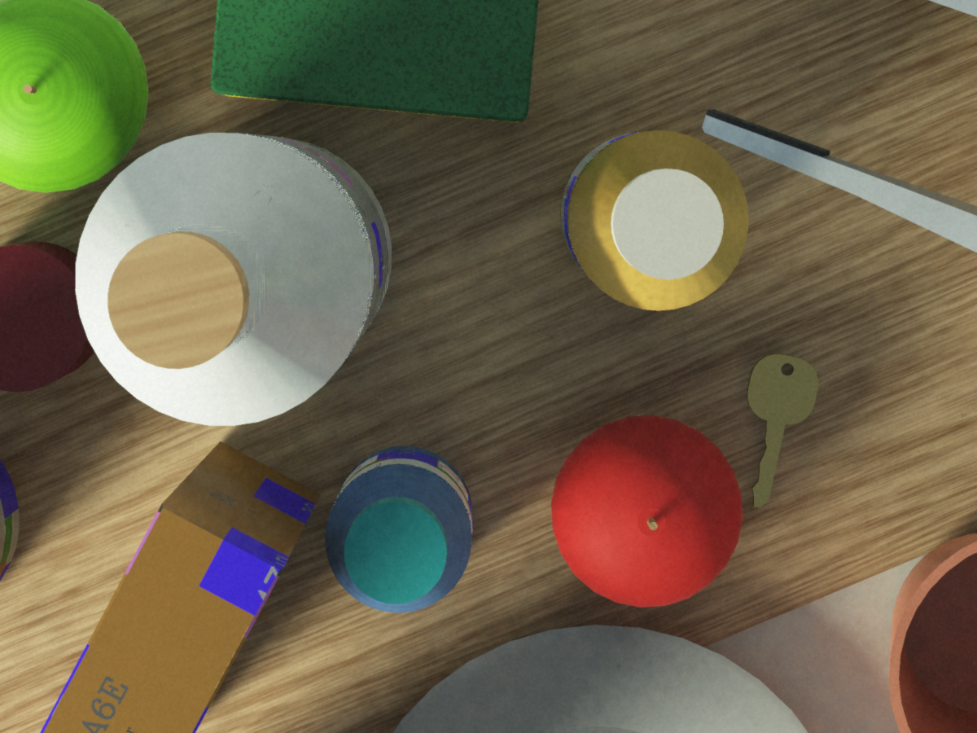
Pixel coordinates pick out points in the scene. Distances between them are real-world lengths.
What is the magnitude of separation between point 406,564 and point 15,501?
15.4 cm

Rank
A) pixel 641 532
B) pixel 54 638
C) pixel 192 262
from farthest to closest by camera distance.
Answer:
pixel 54 638
pixel 641 532
pixel 192 262

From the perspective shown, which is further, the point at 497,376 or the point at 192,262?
the point at 497,376

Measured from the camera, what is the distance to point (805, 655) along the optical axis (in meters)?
0.966

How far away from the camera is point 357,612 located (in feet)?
3.159

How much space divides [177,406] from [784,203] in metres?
0.266

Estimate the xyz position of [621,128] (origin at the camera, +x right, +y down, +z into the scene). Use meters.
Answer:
(0.043, -0.076, 0.952)

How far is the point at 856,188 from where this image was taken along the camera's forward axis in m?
0.818

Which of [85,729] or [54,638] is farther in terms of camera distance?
[54,638]

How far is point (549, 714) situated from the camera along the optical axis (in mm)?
957

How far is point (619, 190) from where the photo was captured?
2.711 feet

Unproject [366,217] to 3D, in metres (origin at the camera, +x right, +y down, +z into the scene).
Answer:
(-0.034, -0.041, 0.828)

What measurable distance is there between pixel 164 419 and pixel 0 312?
7.2cm

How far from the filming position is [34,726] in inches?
38.01

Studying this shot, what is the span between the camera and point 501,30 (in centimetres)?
91.3

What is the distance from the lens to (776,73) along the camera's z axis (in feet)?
3.119

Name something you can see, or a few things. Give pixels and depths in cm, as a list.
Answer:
- key [778,409]: 95.5 cm

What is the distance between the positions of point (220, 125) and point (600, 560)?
0.611 ft
